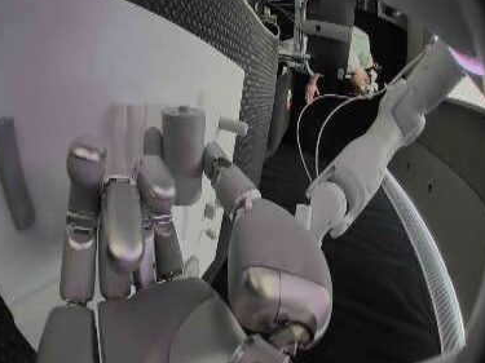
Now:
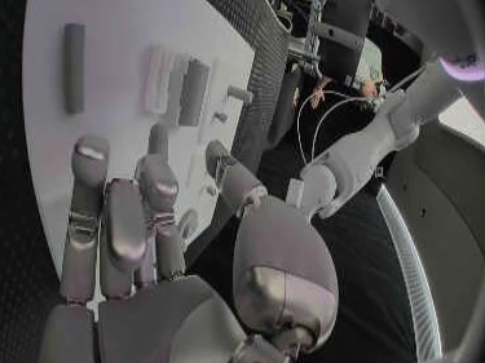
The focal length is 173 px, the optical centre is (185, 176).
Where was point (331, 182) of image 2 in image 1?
[341, 199]
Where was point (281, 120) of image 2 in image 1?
[277, 125]
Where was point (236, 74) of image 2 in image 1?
[225, 104]
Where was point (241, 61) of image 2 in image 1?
[230, 88]
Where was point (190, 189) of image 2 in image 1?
[189, 239]
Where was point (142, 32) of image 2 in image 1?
[98, 93]
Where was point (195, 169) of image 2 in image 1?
[191, 219]
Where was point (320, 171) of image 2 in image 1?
[327, 188]
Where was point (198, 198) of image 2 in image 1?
[198, 242]
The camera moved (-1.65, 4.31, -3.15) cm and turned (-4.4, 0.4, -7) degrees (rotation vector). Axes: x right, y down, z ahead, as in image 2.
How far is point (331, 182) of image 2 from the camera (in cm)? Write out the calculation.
Same point in image 1: (341, 199)
Lens distortion: too large to triangulate
Depth by eye ≈ 28.8 cm
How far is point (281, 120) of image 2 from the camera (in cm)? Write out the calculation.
Same point in image 1: (277, 125)
Lens distortion: too large to triangulate
Depth by eye ≈ 129.4 cm
